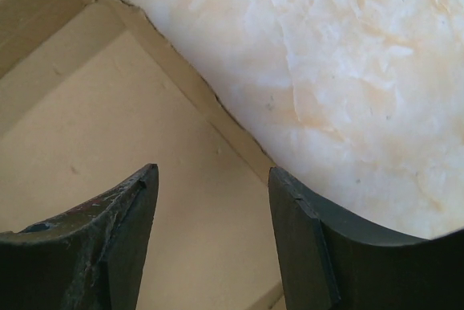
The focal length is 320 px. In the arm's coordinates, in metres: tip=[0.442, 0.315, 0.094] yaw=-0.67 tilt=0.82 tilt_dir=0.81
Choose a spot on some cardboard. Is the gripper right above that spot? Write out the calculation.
Cardboard: pixel (78, 96)
Where the gripper would land: (201, 154)
Gap right in the image ≈ -0.083 m
Gap up in the image ≈ 0.040 m
Image right, in the arm's axes = (cos(yaw), sin(yaw)) = (cos(-0.67), sin(-0.67)) = (0.784, -0.621)
Image up, in the arm's axes = (-sin(yaw), cos(yaw)) = (0.621, 0.784)
Move = gap right × image right + gap up × image up = -0.083 × (0.784, -0.621) + 0.040 × (0.621, 0.784) = (-0.040, 0.083) m
New position = tip + move = (0.442, 0.315) + (-0.040, 0.083) = (0.402, 0.398) m
Length of the move = √((-0.040)² + 0.083²) = 0.092 m
Lined up (within 0.02 m)? 0.092 ≥ 0.02, so no
